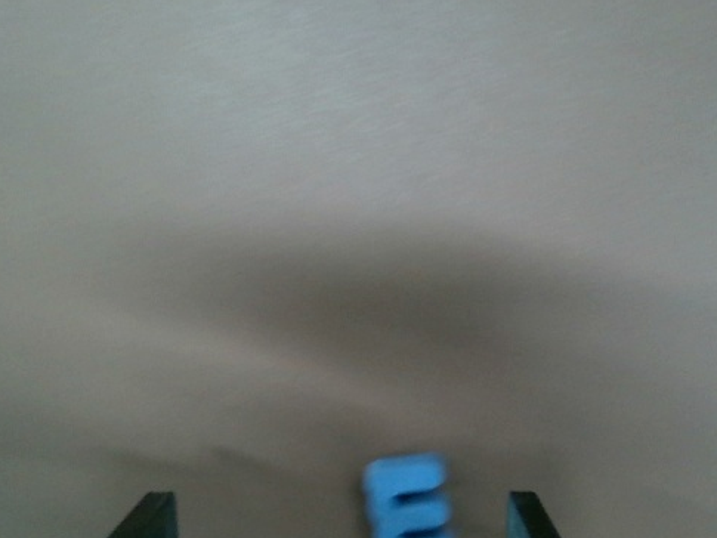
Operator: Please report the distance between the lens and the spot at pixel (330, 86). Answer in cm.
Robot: 16.9 cm
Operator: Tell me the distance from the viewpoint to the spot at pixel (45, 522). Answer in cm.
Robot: 19.4 cm
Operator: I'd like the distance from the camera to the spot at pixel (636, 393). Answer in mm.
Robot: 180 mm
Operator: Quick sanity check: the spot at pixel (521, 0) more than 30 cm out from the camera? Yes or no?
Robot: no
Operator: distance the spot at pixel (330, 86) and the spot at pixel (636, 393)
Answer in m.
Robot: 0.136 m
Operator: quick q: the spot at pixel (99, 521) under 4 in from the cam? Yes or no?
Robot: no
